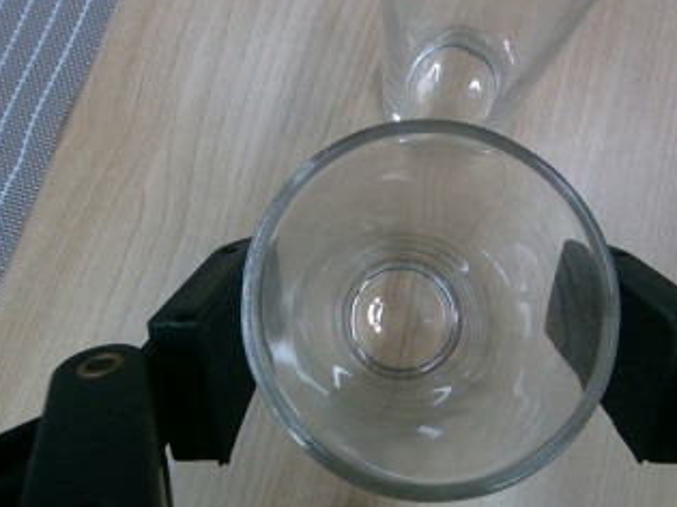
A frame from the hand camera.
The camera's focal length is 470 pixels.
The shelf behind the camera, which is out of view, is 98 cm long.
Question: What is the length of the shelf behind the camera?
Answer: 98 cm

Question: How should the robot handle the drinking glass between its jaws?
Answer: Grip it gently and evenly on both sides so it doesn't crack or slip, and keep it clear of anything it could knock.

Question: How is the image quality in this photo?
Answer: The picture is a little soft and low in resolution, but the main objects are still easy to make out.

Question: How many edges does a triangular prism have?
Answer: Nine edges

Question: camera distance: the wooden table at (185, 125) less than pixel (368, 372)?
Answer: Nope.

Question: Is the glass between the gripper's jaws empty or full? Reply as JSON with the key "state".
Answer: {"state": "empty"}

